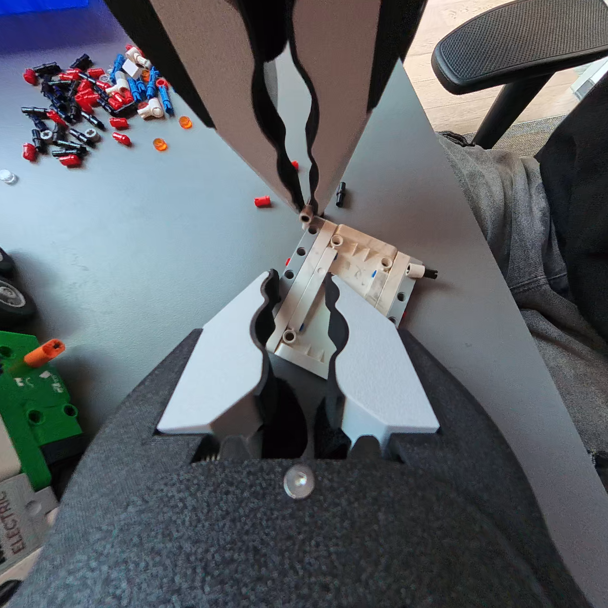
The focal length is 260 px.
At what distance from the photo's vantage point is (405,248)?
0.535ft

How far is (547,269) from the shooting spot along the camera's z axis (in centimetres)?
30.3

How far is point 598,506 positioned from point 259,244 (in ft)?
0.745

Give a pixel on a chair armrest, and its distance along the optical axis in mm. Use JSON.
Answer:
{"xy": [519, 43], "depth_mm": 274}

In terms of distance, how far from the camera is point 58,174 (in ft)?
0.557

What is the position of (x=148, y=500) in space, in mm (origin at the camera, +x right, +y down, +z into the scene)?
(-29, 36, 47)

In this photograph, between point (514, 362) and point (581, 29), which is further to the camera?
point (581, 29)

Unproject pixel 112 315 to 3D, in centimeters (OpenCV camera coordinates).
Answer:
(-11.1, 0.7, 14.7)

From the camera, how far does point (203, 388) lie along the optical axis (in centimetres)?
7.3

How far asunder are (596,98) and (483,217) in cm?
12.3

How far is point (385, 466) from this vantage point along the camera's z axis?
0.171ft

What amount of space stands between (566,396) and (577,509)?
17.0 centimetres

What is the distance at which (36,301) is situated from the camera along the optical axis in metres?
0.148

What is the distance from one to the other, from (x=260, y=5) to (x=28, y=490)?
179 millimetres

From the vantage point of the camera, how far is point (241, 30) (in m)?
0.076

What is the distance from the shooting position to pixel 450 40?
10.91 inches

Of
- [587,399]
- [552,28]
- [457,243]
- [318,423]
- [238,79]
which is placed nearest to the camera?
[238,79]

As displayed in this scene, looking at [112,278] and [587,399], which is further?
[587,399]
